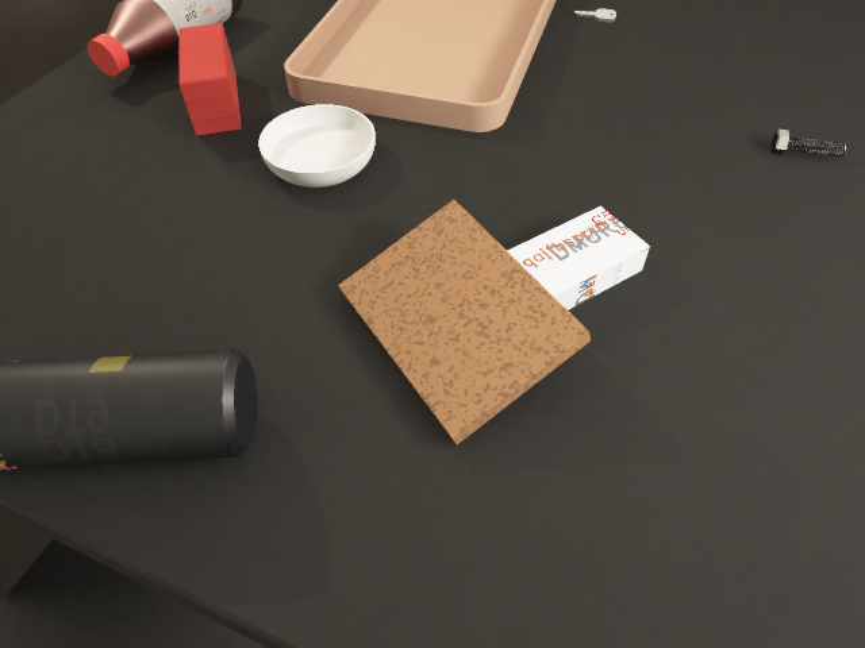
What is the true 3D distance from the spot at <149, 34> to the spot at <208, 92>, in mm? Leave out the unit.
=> 112
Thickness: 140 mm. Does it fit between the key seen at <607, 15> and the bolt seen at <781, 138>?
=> yes
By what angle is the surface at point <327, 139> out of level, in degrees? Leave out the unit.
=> 0
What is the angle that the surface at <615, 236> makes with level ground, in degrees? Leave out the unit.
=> 0
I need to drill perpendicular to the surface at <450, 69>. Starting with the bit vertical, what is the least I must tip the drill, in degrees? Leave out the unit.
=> 0
